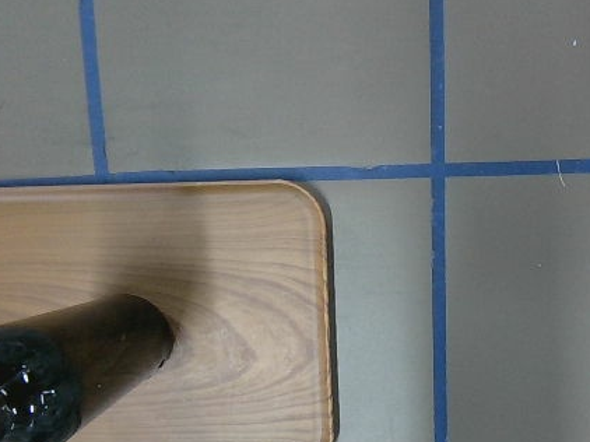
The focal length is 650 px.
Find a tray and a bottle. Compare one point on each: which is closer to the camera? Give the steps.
Tray: at (227, 255), depth ≈ 47.5 cm
Bottle: at (23, 382), depth ≈ 32.0 cm
Depths: 32.0 < 47.5
Closer: bottle
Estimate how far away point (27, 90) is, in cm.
45.9
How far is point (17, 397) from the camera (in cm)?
31.6
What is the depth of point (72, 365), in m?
0.340
